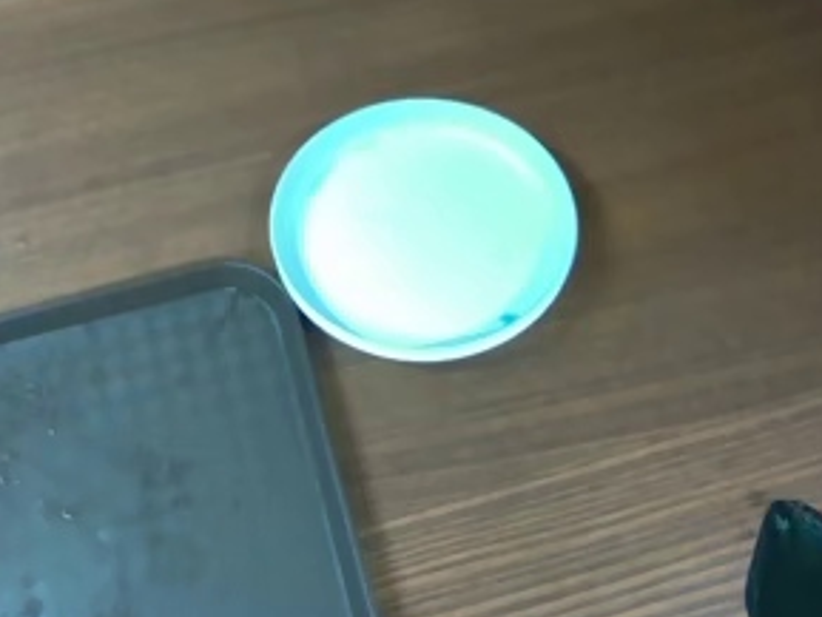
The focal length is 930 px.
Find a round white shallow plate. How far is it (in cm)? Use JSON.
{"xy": [419, 203], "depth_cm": 59.6}
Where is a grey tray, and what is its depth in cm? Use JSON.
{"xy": [72, 450], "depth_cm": 53.3}
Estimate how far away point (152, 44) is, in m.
0.718
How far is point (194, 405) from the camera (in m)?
0.541
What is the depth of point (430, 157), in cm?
61.3
